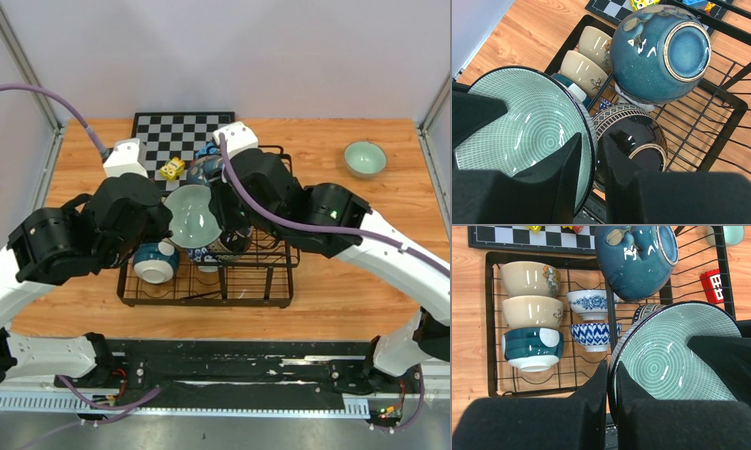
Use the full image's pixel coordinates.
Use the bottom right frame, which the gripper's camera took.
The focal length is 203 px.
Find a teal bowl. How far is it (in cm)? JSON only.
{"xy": [630, 258], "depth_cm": 22.6}
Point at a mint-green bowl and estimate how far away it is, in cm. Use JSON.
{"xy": [659, 361], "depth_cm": 18.0}
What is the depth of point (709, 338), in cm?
15.4
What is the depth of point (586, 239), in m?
0.503
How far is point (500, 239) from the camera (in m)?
0.443
